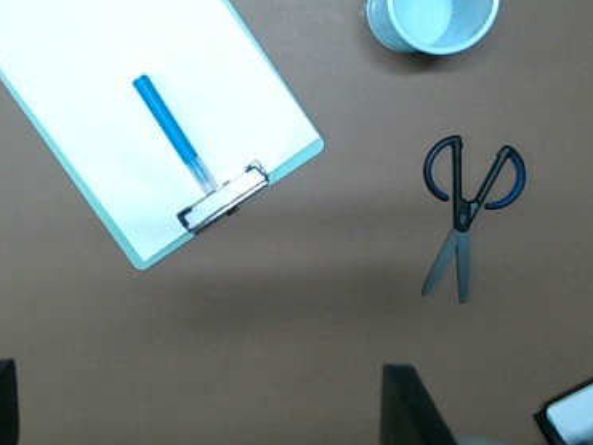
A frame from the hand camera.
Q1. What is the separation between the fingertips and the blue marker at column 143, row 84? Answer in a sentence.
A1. From the end effector fingertips to the blue marker at column 143, row 84 it is 441 millimetres.

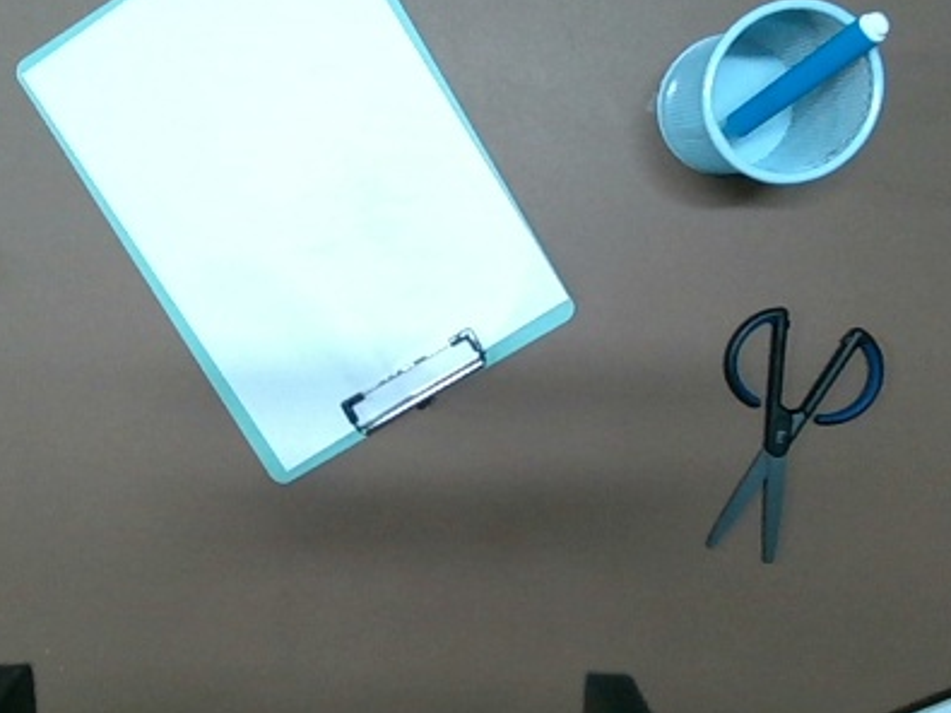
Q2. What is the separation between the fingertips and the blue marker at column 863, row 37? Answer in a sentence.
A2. From the end effector fingertips to the blue marker at column 863, row 37 it is 424 millimetres.

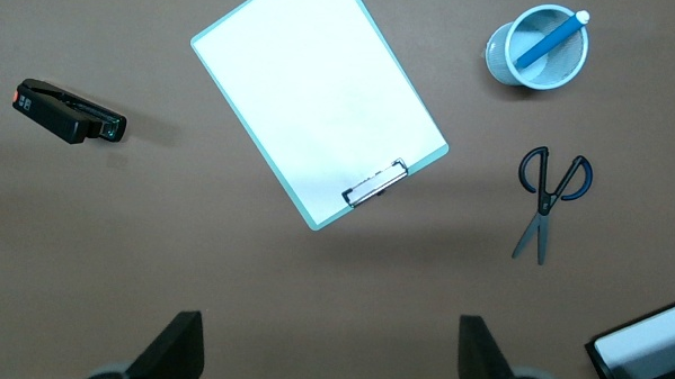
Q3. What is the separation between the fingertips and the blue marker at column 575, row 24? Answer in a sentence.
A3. From the end effector fingertips to the blue marker at column 575, row 24 it is 424 millimetres.

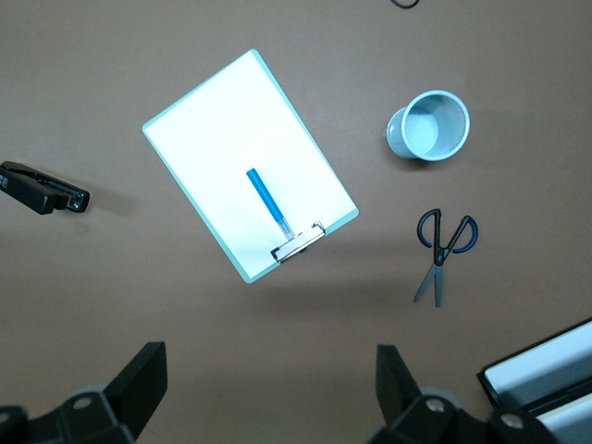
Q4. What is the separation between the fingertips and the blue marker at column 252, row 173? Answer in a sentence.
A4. From the end effector fingertips to the blue marker at column 252, row 173 it is 427 millimetres.

